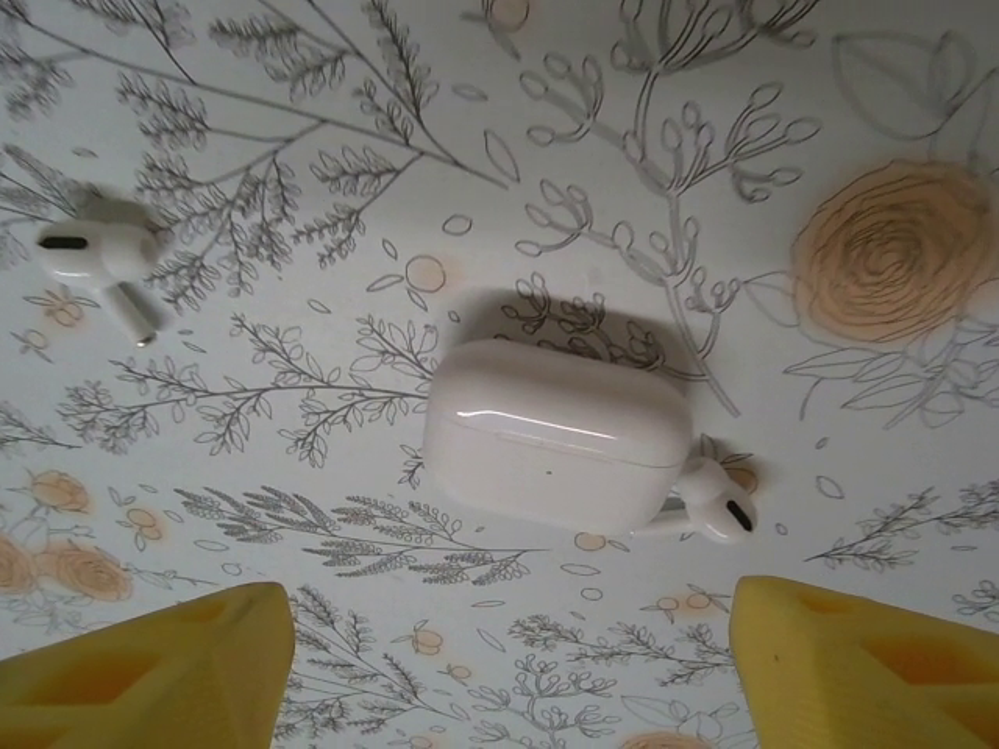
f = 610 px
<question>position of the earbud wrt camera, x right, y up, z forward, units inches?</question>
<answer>[-3.5, 1.0, 5.1]</answer>
